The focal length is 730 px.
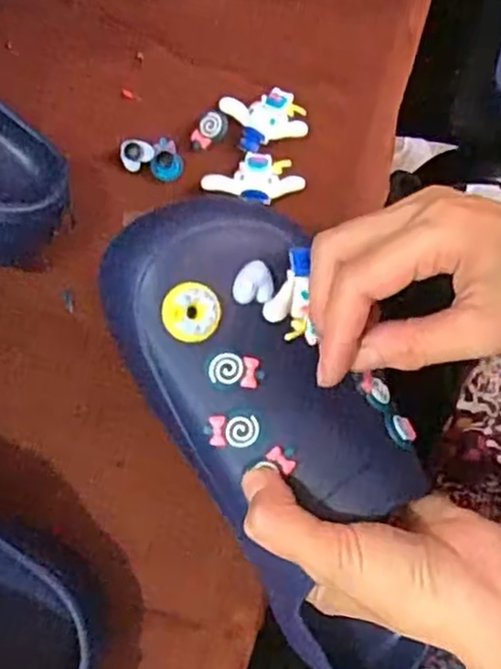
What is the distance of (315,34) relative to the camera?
46.7 cm

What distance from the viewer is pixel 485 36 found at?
2.279ft

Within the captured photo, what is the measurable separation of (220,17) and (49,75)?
116mm

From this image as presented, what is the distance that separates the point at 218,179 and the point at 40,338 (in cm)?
13.9

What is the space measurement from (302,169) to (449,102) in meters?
0.33

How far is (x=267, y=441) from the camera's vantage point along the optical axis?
312 millimetres

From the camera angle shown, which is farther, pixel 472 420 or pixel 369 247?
pixel 472 420

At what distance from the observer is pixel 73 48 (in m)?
0.48

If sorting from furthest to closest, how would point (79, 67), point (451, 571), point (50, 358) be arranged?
point (79, 67) > point (50, 358) > point (451, 571)

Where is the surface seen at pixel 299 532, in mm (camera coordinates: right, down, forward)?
(19, 75, 275)

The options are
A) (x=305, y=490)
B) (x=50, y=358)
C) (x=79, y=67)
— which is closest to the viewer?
(x=305, y=490)

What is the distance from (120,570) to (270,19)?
0.35 metres

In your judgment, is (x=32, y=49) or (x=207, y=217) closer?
(x=207, y=217)

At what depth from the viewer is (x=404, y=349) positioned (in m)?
0.29

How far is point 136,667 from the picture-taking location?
0.37 meters

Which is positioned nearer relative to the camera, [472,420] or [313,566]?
[313,566]

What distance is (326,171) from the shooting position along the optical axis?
0.44m

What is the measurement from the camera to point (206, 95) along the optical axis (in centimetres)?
45.6

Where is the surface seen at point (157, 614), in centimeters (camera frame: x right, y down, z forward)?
(-4.8, 14.5, 38.1)

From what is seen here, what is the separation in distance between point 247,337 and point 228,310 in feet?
0.05

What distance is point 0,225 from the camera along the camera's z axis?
0.37 meters

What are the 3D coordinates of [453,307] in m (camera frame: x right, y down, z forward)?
(0.082, -0.011, 0.293)

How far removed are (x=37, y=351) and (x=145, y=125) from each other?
153 millimetres
